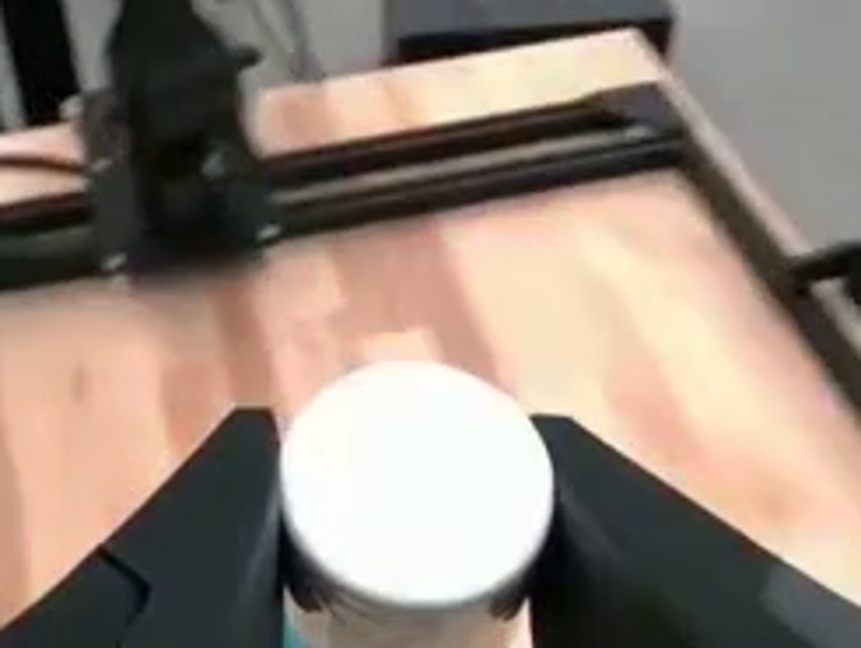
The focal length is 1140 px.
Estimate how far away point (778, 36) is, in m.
2.470
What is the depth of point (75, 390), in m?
0.722
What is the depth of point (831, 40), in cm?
244.8
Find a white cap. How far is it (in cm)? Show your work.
Location: (414, 460)
Opposite edges: (281, 485), (551, 485)
Apparent span = 551 - 281 = 270 px
Real span ≈ 2.2 cm
Depth = focal length · real span / apparent span = 1140 · 2.2 / 270 = 9.3 cm
